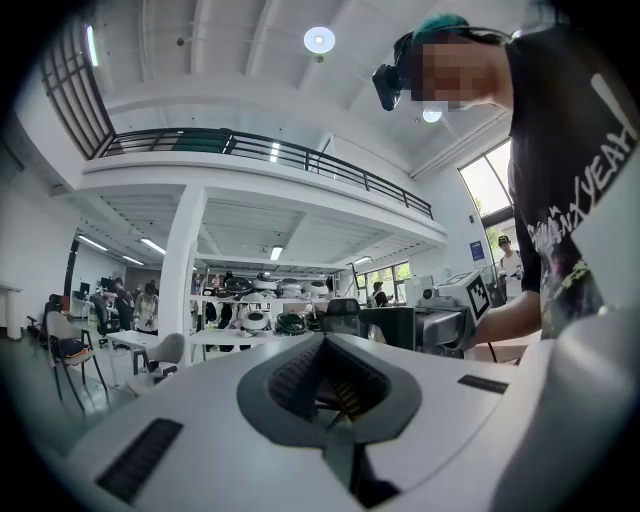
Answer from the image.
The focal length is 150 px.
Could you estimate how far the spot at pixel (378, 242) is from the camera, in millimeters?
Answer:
approximately 3666 mm
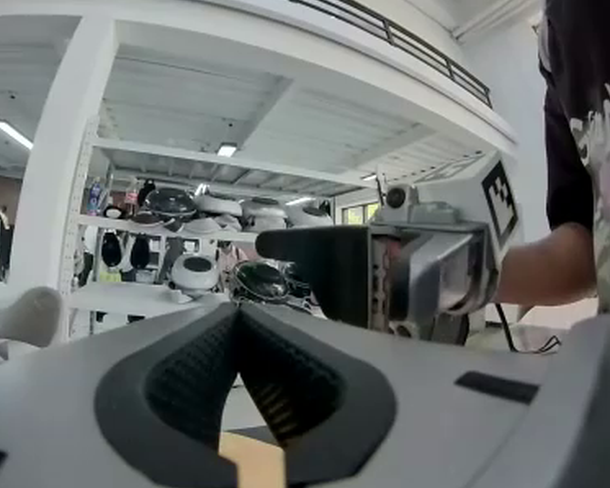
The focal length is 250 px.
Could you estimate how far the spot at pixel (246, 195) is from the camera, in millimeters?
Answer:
approximately 2022 mm
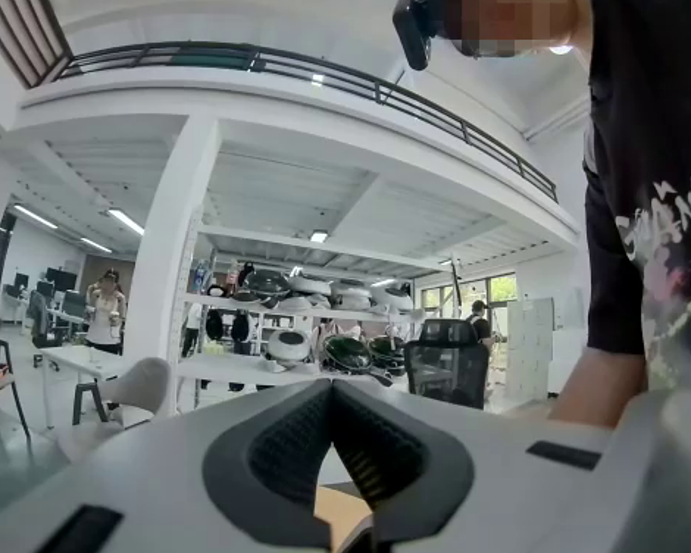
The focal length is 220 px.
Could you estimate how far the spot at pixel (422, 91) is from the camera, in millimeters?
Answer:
approximately 2619 mm
